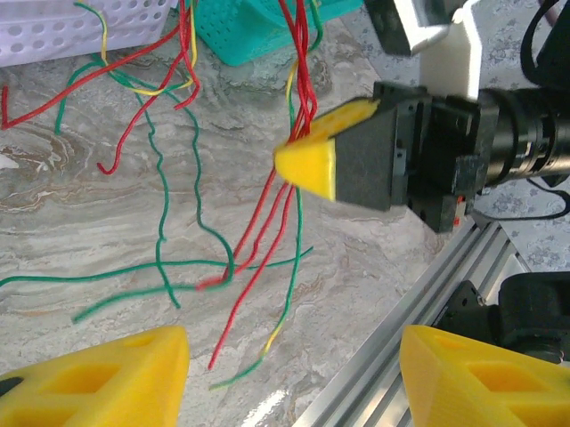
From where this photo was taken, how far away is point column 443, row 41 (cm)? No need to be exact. 18
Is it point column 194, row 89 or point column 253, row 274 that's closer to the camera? point column 253, row 274
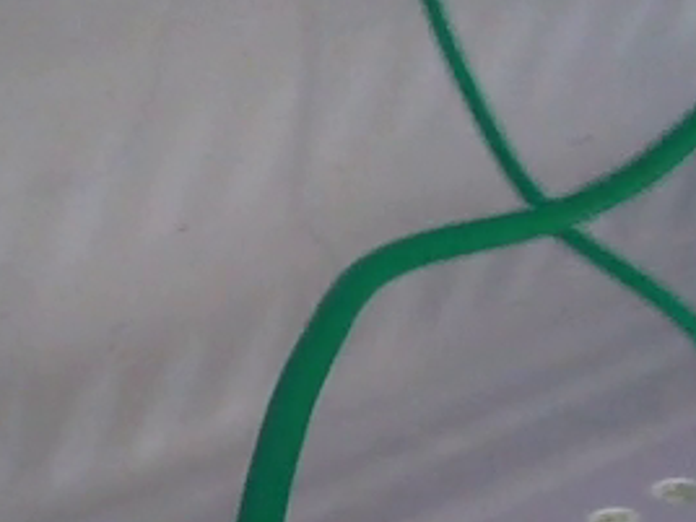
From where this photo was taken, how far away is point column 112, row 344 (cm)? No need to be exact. 16
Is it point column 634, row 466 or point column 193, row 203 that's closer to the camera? point column 193, row 203
